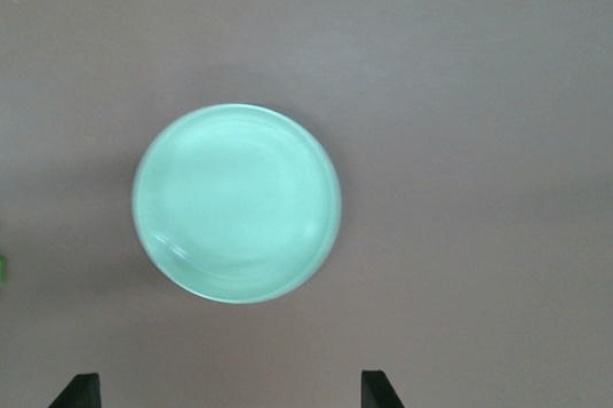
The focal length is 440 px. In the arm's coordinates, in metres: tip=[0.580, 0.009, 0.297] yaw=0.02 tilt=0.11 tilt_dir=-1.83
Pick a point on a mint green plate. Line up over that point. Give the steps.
Mint green plate: pixel (237, 204)
Spot straight below the gripper: (255, 212)
Offset right in the picture ≈ -0.018 m
Offset up in the picture ≈ 0.008 m
Picture right, in the arm's axes = (cos(yaw), sin(yaw)) = (cos(0.02), sin(0.02)) = (1.000, 0.020)
Picture up, in the arm's axes = (-sin(yaw), cos(yaw)) = (-0.020, 1.000)
Move = offset right × picture right + offset up × picture up = -0.018 × (1.000, 0.020) + 0.008 × (-0.020, 1.000) = (-0.018, 0.008) m
Goal = tip + move = (0.580, 0.009) + (-0.018, 0.008) = (0.562, 0.017) m
Length of the move = √((-0.018)² + 0.008²) = 0.01970 m
Lined up before moving (within 0.02 m)? 0.01970 < 0.02, so yes
